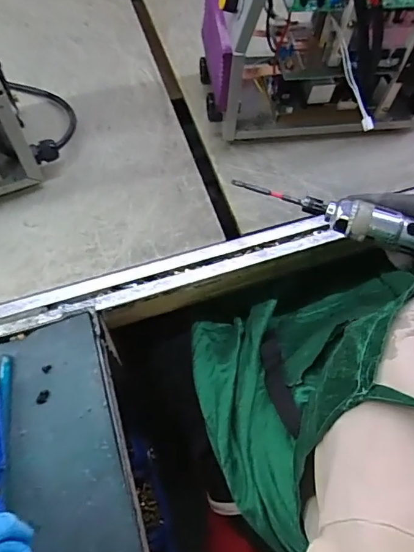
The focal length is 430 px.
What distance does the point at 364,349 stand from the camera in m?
0.273

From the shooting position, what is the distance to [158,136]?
59.0 centimetres

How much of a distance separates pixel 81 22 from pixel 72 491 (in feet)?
2.227

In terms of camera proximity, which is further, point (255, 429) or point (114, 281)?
point (114, 281)

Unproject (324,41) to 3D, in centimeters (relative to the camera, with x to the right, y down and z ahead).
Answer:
(15.1, -30.1, 52.3)

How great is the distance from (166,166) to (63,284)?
0.203 meters

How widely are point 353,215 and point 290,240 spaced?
12.1cm

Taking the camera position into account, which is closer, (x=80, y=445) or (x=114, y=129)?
(x=80, y=445)

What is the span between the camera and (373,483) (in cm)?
19.3

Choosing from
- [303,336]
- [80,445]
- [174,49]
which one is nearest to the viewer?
[80,445]

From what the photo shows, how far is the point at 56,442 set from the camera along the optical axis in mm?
422

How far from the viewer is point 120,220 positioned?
0.537m

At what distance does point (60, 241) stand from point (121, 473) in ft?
0.877

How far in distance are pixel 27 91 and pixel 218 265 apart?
38.0 centimetres

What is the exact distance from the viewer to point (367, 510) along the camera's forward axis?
0.596ft

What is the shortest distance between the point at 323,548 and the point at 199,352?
0.367 meters

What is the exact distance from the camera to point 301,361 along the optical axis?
48.2cm

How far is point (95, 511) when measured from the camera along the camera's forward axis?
15.76 inches

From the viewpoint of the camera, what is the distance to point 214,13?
479 millimetres

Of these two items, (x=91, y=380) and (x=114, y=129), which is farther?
(x=114, y=129)

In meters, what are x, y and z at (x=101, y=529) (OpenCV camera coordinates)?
(-0.092, 0.219, 0.395)

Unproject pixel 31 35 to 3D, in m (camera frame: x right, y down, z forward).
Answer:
(-0.274, -0.377, 0.653)

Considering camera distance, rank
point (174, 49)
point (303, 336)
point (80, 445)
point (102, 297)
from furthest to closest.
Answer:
point (174, 49) → point (303, 336) → point (102, 297) → point (80, 445)
